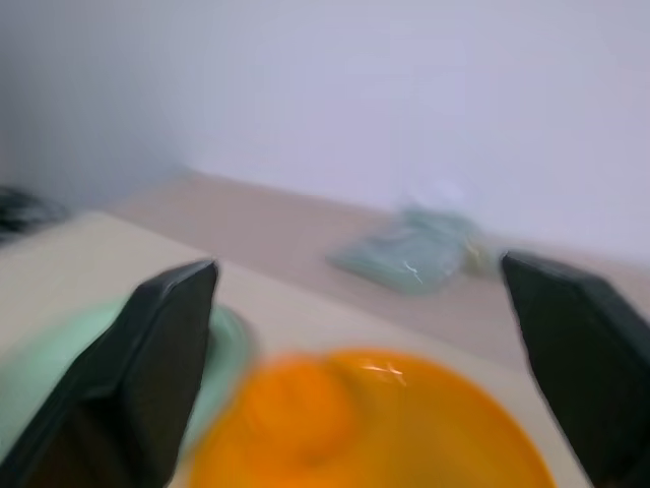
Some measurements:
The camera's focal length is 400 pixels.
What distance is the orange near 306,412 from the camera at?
Around 268mm.
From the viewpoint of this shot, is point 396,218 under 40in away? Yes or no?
Yes.
